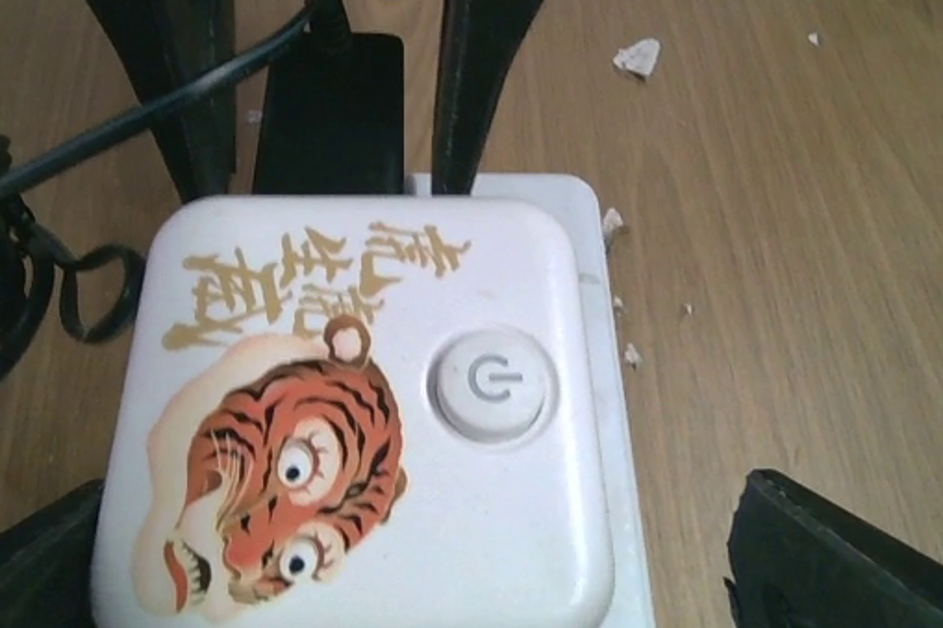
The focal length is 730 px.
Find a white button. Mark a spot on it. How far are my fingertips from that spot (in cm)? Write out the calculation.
Where the fingertips would meet: at (434, 522), depth ≈ 9.5 cm
White button: at (491, 378), depth ≈ 8.3 cm
Ahead = object depth - fingertip depth = 8.3 - 9.5 = -1.2 cm
Right of the fingertips ≈ 0.6 cm
Down from the fingertips ≈ -2.1 cm
Total distance = √(ahead² + right² + down²) = √((-1.2)² + 0.6² + (-2.1)²) = 2.5 cm
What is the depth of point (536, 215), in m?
0.095
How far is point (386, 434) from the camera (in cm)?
8.1
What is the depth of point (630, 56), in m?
0.227
